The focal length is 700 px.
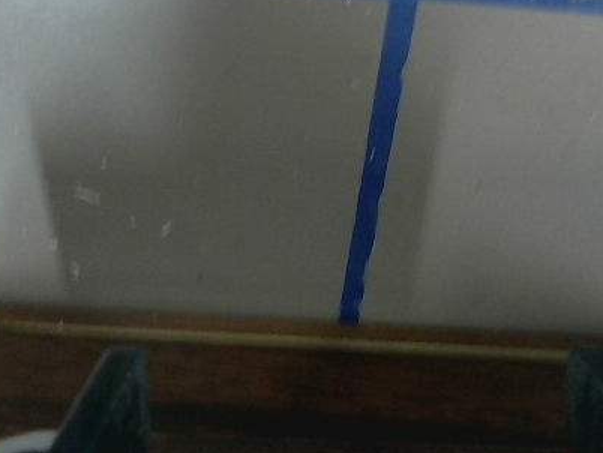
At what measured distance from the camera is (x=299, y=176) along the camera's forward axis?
0.28 meters

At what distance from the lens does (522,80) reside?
254mm

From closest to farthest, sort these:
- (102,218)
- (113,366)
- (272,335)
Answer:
(113,366), (102,218), (272,335)

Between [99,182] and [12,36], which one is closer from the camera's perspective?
[12,36]

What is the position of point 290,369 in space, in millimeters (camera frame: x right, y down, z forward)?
(-5, 62, 310)

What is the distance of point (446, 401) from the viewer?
0.30 metres

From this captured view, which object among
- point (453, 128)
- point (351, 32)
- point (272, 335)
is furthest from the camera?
point (272, 335)

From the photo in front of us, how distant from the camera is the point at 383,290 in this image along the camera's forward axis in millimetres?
317

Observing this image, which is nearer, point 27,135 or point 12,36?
point 12,36

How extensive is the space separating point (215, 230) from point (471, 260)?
0.11m

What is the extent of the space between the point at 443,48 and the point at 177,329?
16.9 cm

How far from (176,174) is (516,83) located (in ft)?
0.45

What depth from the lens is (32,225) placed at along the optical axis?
0.30 m

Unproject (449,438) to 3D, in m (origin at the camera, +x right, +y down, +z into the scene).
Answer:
(0.060, 0.086, 0.290)

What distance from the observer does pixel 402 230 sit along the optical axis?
0.973 feet

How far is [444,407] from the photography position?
0.30 metres

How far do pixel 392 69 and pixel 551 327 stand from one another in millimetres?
153

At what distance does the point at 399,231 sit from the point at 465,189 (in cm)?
3.3

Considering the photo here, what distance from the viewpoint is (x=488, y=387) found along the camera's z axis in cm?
31.1

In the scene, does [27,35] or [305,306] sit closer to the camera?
[27,35]

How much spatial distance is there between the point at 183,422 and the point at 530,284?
15.9 cm

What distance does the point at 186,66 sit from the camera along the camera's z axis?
0.837ft

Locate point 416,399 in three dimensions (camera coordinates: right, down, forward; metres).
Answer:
(0.049, 0.073, 0.303)
